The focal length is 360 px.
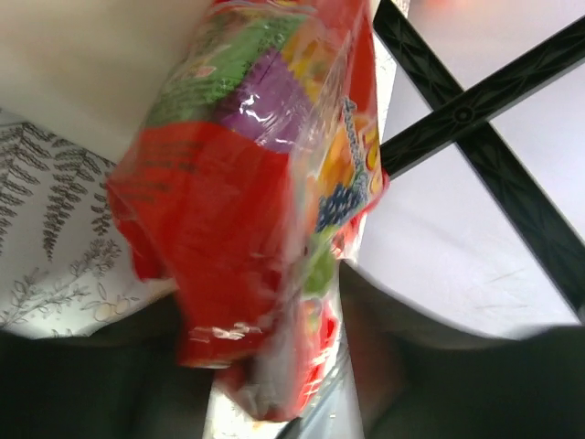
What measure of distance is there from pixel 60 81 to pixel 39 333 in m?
0.10

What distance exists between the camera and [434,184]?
1.717 feet

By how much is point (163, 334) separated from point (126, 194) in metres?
0.04

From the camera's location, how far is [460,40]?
48.7 cm

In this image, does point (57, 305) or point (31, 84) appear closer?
point (31, 84)

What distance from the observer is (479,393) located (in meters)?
0.04

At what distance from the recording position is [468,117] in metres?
0.25

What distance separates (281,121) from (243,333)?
0.06 metres

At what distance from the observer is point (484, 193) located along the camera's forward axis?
496 mm

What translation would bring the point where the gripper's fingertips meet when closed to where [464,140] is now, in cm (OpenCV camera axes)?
(12.7, -7.6, 9.9)

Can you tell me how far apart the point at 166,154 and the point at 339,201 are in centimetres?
7.0

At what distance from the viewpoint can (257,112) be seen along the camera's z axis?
9.1 centimetres

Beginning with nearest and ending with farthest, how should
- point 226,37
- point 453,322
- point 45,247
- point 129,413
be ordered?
point 129,413
point 226,37
point 45,247
point 453,322

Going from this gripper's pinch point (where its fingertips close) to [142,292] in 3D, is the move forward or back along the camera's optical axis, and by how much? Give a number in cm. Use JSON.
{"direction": "forward", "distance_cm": 3.6}

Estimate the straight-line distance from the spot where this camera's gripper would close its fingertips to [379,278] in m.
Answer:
0.46

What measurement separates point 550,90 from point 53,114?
21.33 inches

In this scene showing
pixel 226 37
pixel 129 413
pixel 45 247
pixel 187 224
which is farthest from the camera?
pixel 45 247

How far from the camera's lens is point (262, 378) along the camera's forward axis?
0.10 meters

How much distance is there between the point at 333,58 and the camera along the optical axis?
116 mm

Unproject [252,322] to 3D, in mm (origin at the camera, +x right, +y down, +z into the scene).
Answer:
(-8, 24, 87)

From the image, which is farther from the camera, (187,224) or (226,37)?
(226,37)

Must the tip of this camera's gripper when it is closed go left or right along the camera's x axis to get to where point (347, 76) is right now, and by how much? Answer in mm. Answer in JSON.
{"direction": "right", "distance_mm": 24}

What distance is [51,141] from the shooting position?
13.0 cm

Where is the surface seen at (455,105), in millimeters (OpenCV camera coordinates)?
(120, -83, 251)

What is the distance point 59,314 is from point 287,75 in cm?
13.3

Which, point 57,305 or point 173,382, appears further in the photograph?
point 57,305

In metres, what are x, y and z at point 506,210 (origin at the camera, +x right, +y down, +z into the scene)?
(0.145, -0.008, 0.233)
